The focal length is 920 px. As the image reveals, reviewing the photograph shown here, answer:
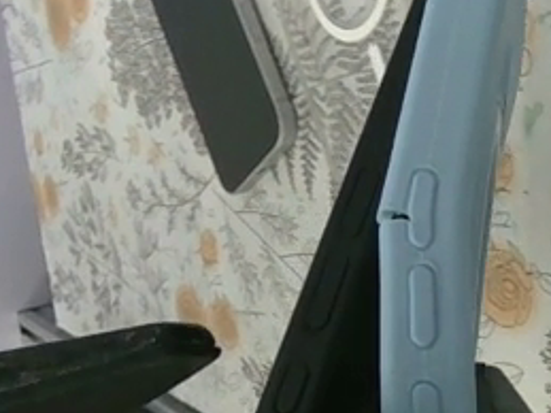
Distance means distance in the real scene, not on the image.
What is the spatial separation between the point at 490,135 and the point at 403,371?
41 mm

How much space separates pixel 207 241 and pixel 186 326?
12.82 inches

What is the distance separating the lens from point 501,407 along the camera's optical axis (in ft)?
0.377

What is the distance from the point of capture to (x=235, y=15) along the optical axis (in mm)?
394

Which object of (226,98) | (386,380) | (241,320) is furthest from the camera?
(241,320)

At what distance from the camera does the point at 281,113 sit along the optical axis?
382 mm

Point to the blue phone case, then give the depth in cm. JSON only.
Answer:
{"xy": [462, 111], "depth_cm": 13.2}

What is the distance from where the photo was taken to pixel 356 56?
1.111 feet

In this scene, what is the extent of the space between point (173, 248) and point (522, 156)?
0.923ft

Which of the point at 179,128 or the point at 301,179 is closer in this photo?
the point at 301,179

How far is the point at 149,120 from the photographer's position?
0.514 m

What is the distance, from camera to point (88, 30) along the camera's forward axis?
0.568m

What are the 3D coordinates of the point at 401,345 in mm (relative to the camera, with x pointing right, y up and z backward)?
(16, -18, -115)

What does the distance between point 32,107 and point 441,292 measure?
0.608 meters

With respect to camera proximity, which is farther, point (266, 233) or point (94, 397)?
point (266, 233)

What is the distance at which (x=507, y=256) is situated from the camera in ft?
0.937

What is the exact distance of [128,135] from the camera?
54.3 centimetres

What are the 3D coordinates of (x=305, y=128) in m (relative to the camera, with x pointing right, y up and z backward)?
(0.013, 0.031, -0.378)
